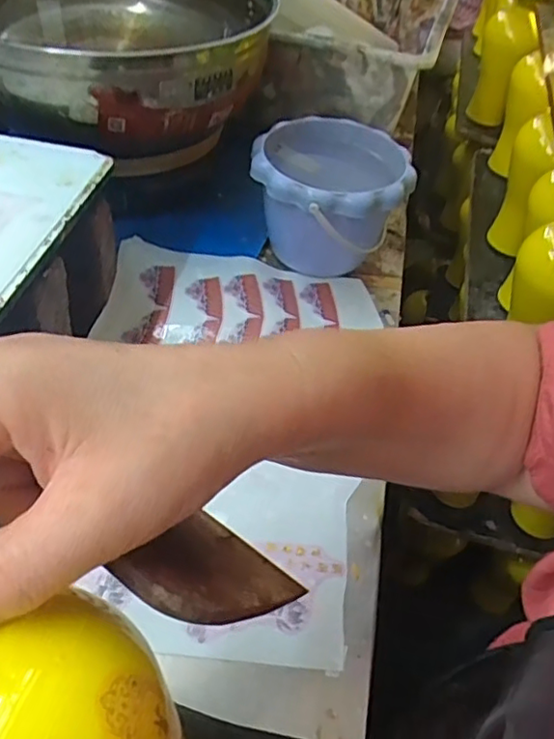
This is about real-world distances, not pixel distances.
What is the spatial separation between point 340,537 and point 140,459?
1.002 ft

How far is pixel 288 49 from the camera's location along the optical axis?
77.3 centimetres

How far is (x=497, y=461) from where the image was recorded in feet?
1.028

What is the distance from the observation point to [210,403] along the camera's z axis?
0.180m

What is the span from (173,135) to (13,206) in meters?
0.185

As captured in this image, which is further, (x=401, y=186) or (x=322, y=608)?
(x=401, y=186)

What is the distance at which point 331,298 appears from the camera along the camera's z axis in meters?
0.644

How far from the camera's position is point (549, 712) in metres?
0.239

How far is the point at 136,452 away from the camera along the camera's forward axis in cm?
16.9

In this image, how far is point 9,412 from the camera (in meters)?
0.168

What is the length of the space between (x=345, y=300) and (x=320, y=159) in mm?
170

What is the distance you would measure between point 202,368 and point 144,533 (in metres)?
0.051

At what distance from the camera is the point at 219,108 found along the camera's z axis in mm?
597

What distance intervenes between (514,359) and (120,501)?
0.211m

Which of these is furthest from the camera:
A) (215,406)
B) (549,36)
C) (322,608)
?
(549,36)

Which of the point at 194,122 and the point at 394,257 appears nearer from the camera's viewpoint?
the point at 194,122

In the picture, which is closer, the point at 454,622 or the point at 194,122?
the point at 194,122

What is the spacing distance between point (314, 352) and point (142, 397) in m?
0.067

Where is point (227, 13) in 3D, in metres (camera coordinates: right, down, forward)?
(-0.055, -0.396, 0.692)

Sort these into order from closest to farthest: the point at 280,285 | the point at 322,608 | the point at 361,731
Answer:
the point at 361,731 → the point at 322,608 → the point at 280,285

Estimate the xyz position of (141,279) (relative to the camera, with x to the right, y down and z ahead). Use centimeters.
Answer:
(-13.6, -9.0, 61.8)

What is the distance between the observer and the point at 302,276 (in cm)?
66.1

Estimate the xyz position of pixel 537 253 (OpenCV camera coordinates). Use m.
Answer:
(0.247, -0.110, 0.587)
